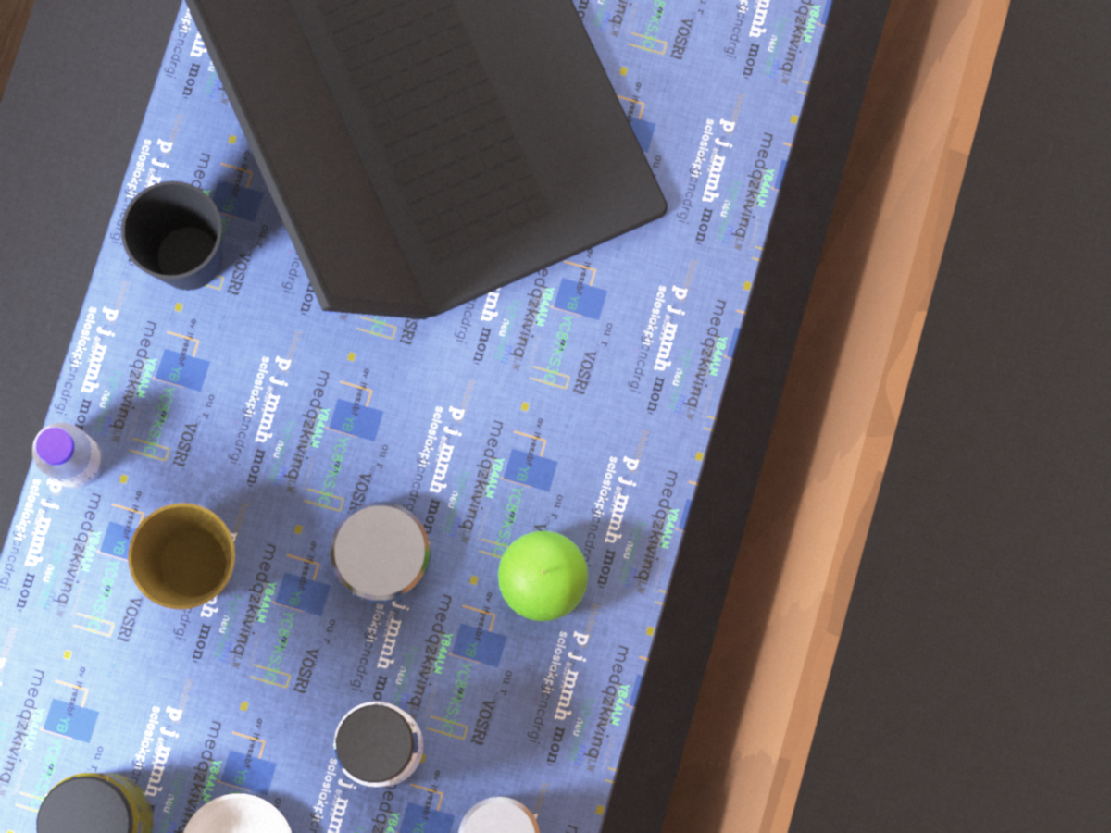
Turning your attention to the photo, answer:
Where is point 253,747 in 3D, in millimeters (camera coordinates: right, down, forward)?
(-259, 283, 2007)

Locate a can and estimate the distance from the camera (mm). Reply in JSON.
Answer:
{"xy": [380, 552], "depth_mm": 1999}

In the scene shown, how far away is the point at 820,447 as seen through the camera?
2.094 metres

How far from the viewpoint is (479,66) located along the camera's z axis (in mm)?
2090

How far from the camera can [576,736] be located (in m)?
2.012

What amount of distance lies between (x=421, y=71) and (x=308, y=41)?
0.344ft

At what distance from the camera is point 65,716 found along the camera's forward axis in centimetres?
200.8

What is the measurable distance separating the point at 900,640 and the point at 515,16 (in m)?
1.042

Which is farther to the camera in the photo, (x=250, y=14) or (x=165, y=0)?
(x=165, y=0)

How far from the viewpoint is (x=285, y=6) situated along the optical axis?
6.818 feet

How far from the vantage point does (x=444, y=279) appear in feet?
6.759

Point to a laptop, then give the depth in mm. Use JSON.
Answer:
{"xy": [429, 142], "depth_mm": 2078}

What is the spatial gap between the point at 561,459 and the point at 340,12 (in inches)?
17.61

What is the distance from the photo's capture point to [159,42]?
114.24 inches

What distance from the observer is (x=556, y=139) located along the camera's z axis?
2081 millimetres

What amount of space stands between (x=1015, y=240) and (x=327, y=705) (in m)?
1.243

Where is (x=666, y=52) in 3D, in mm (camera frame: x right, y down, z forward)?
(99, -327, 2108)

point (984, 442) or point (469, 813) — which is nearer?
point (469, 813)
